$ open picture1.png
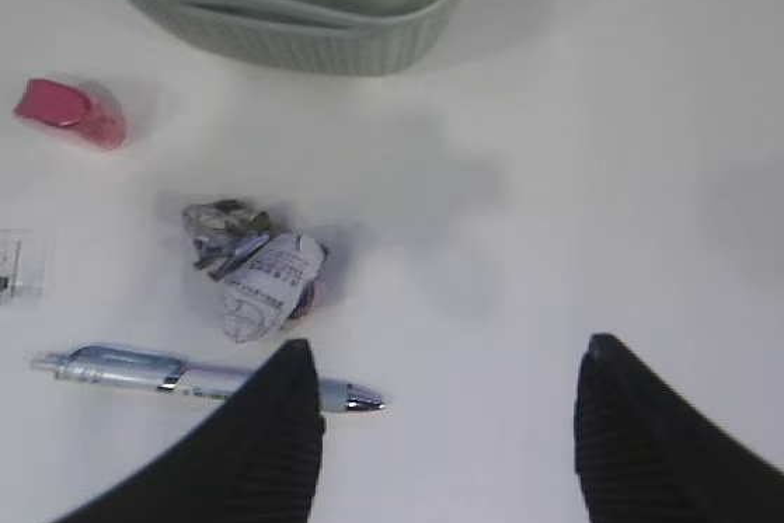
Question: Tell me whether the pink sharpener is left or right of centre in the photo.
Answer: left

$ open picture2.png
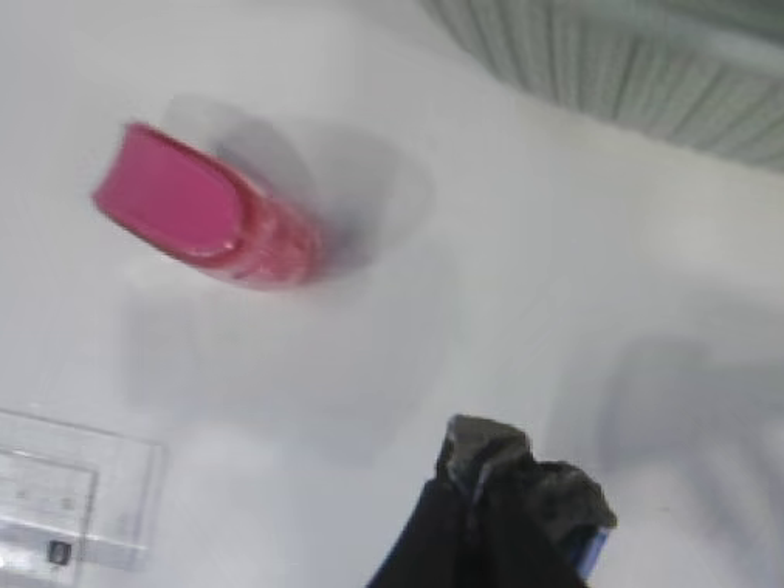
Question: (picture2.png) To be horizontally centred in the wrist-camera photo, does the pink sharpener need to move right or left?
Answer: right

